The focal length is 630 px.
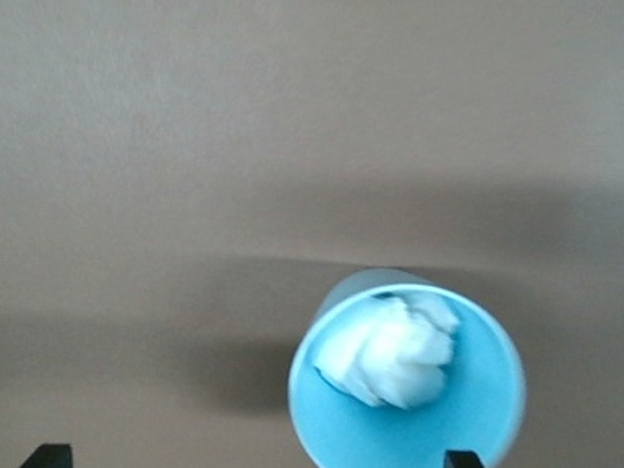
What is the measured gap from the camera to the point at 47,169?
27.9cm

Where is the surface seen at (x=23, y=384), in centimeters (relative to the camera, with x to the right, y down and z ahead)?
(-13.7, 7.1, 29.2)

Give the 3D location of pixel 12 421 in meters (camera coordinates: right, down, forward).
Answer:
(-0.144, 0.090, 0.295)

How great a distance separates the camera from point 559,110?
0.911 feet

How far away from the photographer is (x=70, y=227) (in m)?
0.283

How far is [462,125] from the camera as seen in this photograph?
27.8 cm

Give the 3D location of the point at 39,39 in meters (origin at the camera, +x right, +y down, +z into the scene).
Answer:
(-0.119, -0.085, 0.272)

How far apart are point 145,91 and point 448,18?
13.5 centimetres

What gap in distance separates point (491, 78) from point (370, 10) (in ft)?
0.198

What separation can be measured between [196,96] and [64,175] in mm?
70

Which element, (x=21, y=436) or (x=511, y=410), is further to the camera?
(x=21, y=436)

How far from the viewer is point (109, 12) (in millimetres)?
271

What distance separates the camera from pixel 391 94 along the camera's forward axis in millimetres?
276

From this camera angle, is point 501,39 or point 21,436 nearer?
point 501,39

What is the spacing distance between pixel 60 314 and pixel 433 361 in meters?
0.170

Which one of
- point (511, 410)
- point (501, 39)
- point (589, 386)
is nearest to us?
point (511, 410)

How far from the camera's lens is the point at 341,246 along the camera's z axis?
28.5 centimetres

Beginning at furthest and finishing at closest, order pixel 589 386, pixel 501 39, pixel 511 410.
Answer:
1. pixel 589 386
2. pixel 501 39
3. pixel 511 410

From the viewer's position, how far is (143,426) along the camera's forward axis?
0.969ft

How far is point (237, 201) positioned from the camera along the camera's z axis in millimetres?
282

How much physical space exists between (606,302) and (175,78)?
0.219 meters

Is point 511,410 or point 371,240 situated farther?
point 371,240

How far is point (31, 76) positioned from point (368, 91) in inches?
5.84
